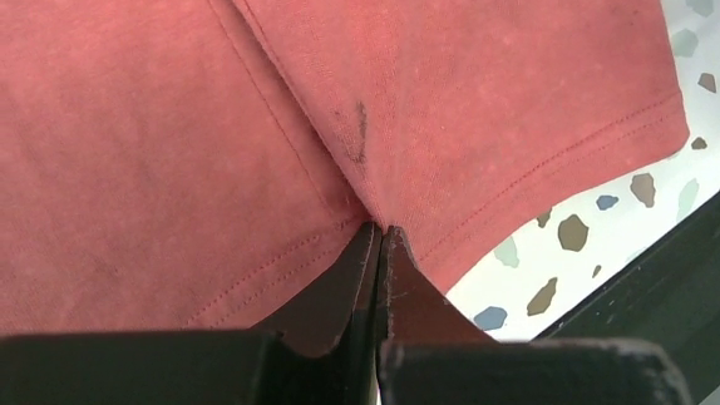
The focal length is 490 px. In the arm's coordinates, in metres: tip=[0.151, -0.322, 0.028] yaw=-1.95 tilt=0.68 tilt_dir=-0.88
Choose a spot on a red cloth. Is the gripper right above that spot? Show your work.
Red cloth: pixel (269, 49)
Spot straight below the gripper: (370, 220)
Offset right in the image: about -0.029 m
Offset up in the image: about 0.055 m
Image right, in the arm's axes = (cos(yaw), sin(yaw)) = (cos(-1.95), sin(-1.95)) = (-0.370, -0.929)
Image up, in the arm's axes = (-sin(yaw), cos(yaw)) = (0.929, -0.370)
Move = offset right * image right + offset up * image up = -0.029 * (-0.370, -0.929) + 0.055 * (0.929, -0.370) = (0.062, 0.007) m
Goal = tip + move = (0.151, -0.322) + (0.062, 0.007) = (0.213, -0.315) m
Length of the move = sqrt(0.062^2 + 0.007^2) = 0.062 m
Lined up (within 0.02 m)? 0.062 >= 0.02, so no
